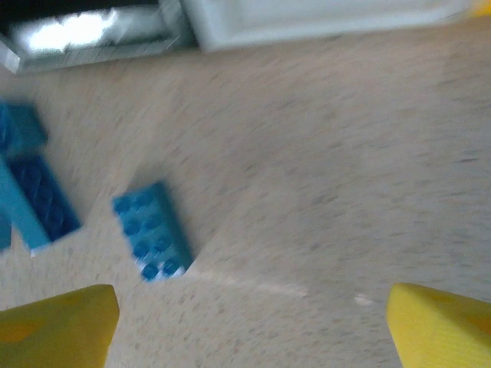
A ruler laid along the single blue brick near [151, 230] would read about 61 millimeters.
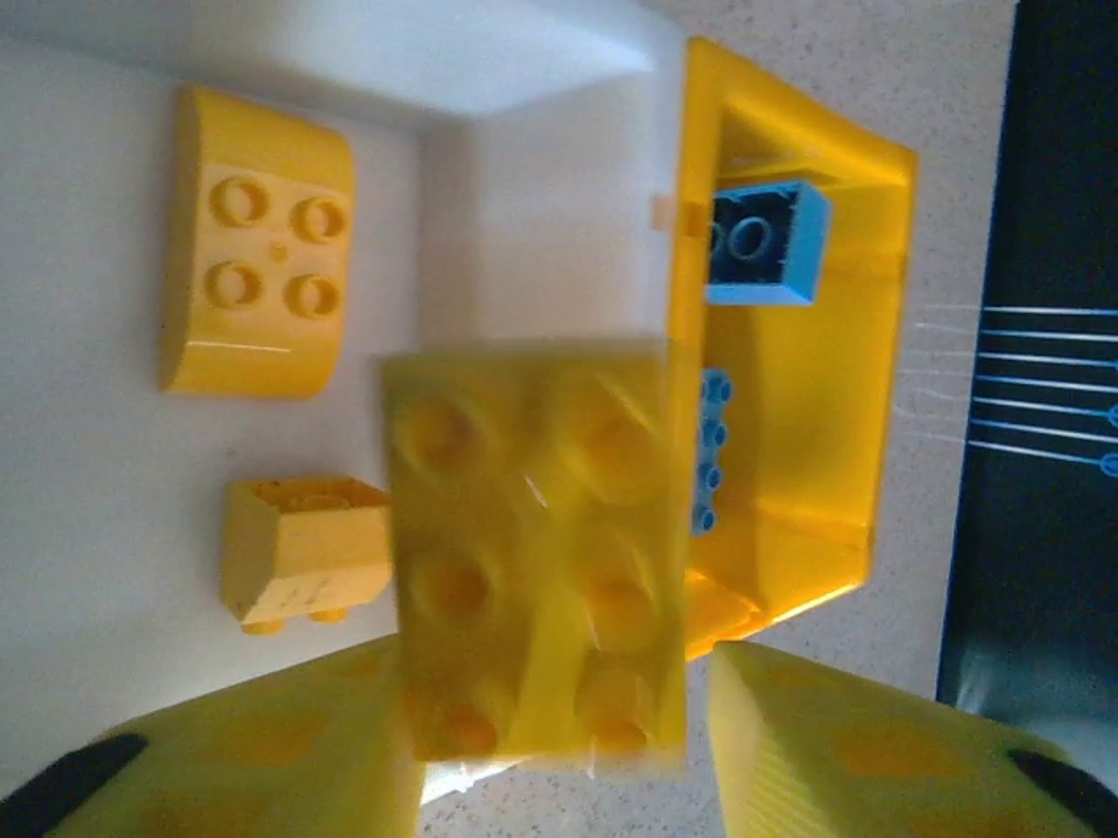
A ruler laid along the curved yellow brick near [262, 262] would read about 58 millimeters.
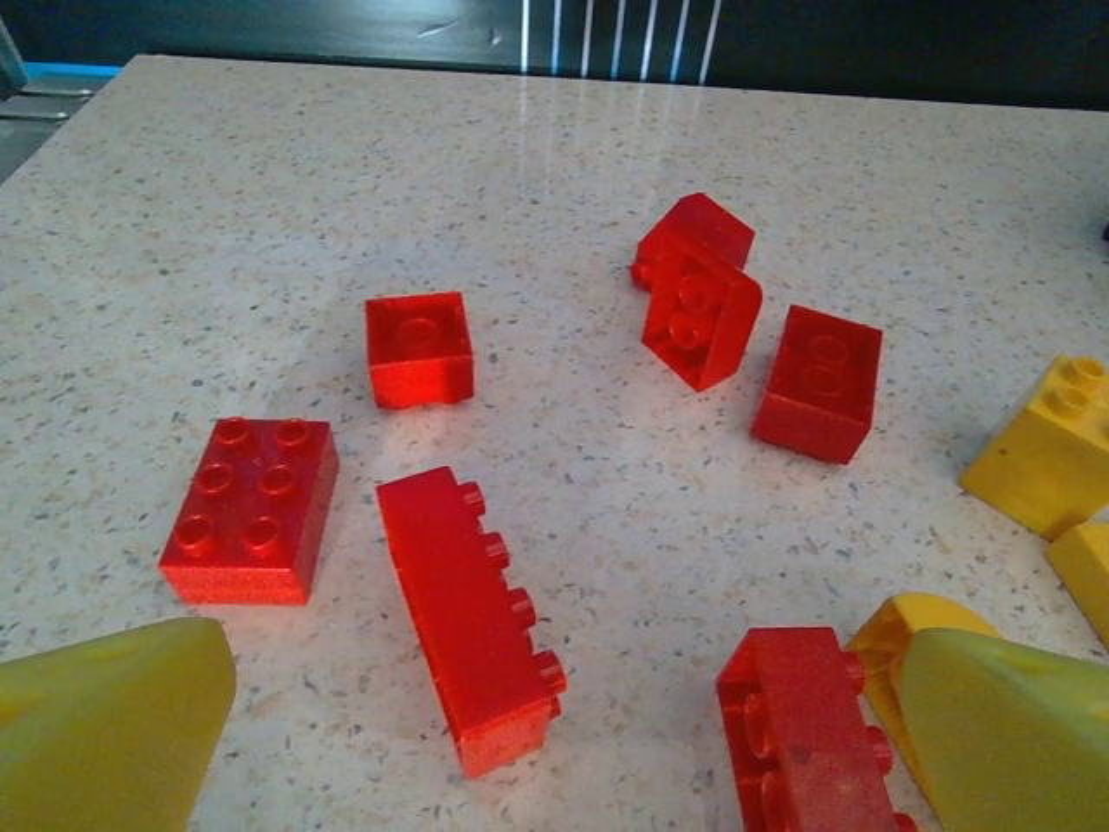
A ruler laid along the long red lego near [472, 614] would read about 67 millimeters.
